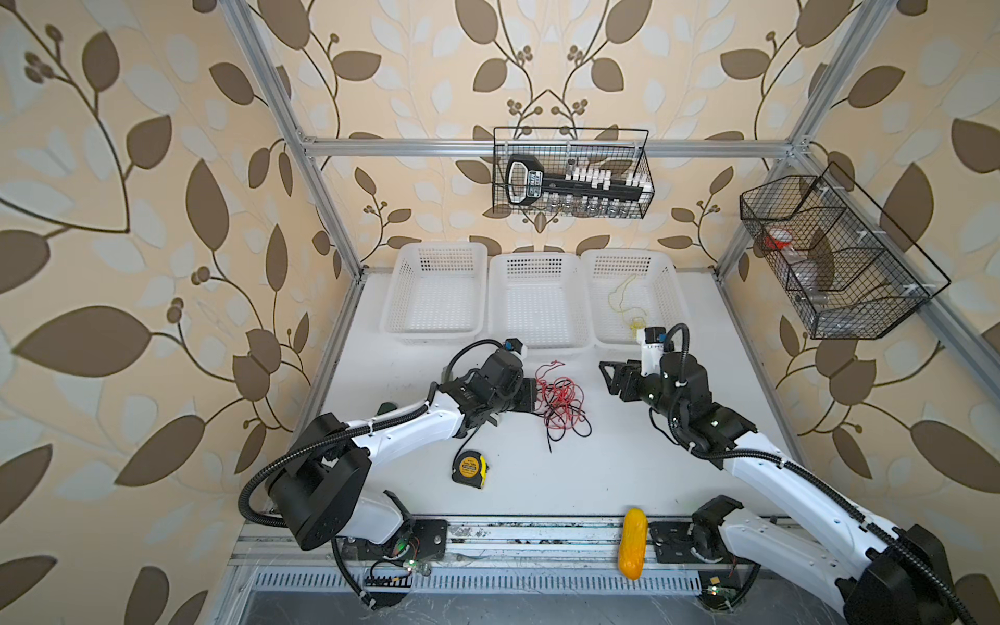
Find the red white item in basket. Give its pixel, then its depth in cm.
(780, 238), 81.9 cm
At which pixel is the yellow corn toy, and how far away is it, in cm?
(631, 550), 70.7 cm
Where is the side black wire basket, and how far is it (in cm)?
(850, 273), 73.7 cm
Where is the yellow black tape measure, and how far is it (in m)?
(470, 469), 0.816 m
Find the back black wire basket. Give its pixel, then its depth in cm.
(568, 173), 83.1 cm
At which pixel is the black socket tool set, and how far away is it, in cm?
(589, 190), 83.7 cm
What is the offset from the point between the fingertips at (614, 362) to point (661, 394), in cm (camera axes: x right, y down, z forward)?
3.3, 3.1, -17.0
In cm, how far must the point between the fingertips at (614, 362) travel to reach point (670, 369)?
20.6
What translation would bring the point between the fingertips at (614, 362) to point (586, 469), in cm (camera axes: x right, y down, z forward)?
-5.4, 24.0, 3.3
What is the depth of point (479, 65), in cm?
81.1
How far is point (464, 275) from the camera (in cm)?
119.6
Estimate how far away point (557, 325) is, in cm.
109.0
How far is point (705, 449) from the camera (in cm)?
56.7
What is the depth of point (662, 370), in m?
0.609
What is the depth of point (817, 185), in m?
0.833
